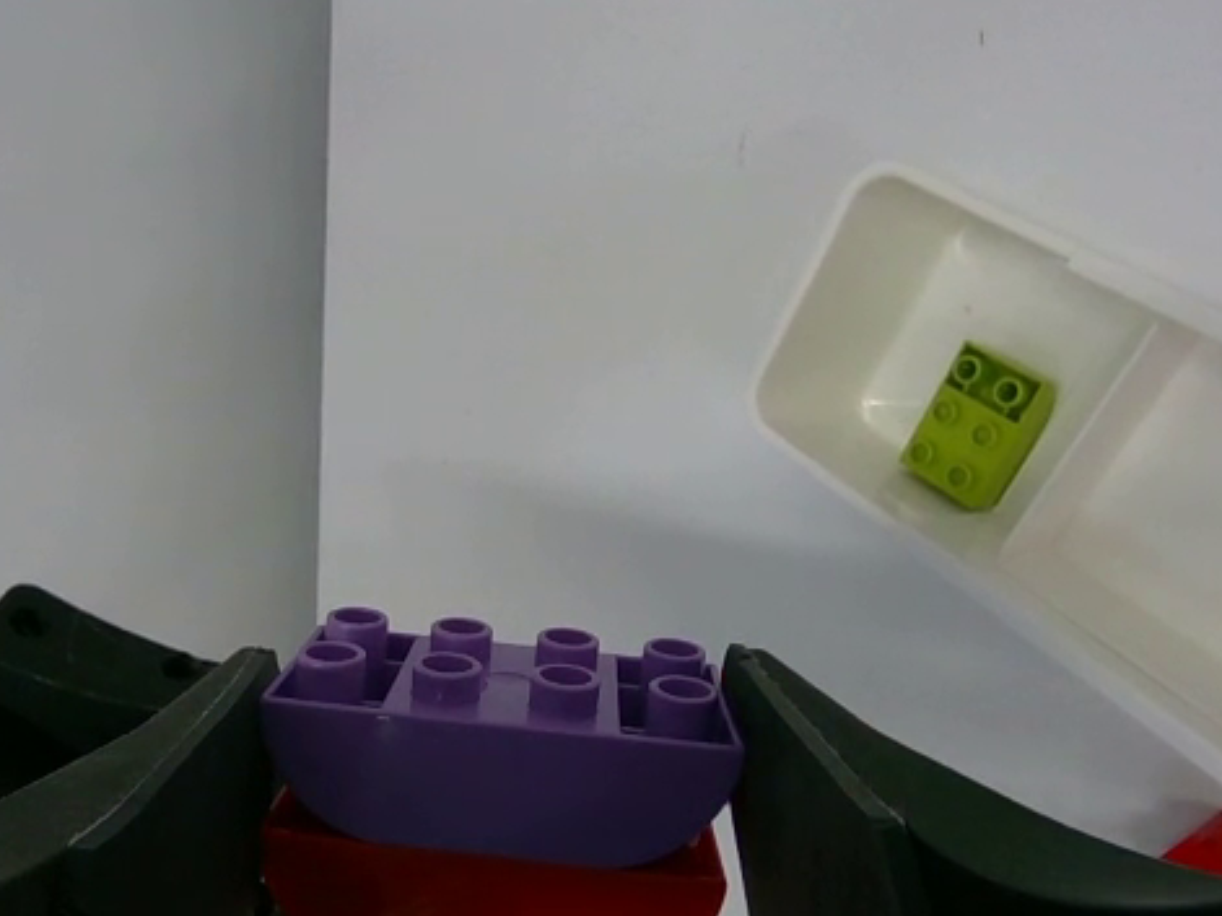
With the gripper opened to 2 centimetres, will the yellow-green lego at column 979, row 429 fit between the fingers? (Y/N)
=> N
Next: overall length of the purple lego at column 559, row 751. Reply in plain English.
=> around 6.0 centimetres
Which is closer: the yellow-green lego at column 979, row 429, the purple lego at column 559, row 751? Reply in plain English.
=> Going with the purple lego.
